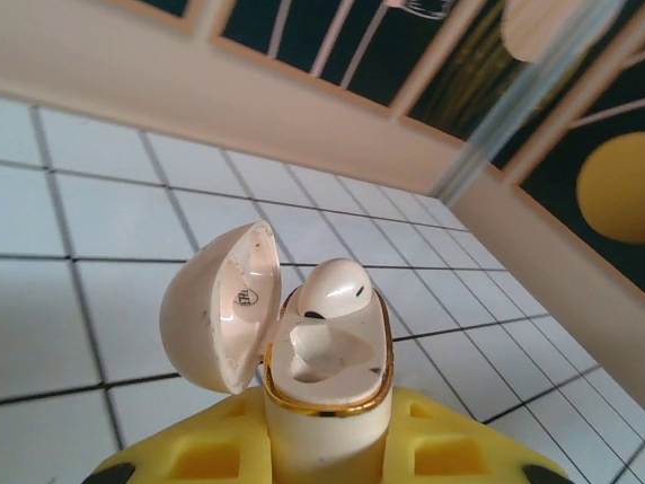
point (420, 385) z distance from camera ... 40 cm
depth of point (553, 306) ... 78 cm
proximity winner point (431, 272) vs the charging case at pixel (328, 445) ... the charging case at pixel (328, 445)
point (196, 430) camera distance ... 7 cm
